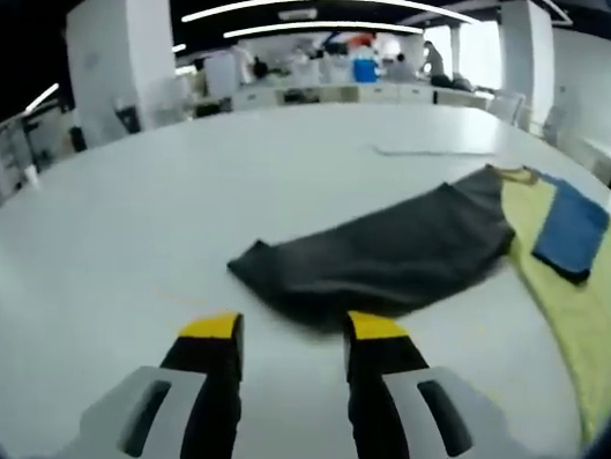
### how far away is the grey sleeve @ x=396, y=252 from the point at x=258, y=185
8.0 inches

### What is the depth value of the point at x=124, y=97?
65.8 inches

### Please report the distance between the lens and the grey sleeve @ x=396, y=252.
7.6 inches

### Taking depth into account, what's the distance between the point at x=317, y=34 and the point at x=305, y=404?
259.4 inches

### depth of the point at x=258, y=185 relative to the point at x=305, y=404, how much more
8.3 inches

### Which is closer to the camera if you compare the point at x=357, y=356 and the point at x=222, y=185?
the point at x=357, y=356

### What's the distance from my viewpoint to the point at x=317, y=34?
180.8 inches

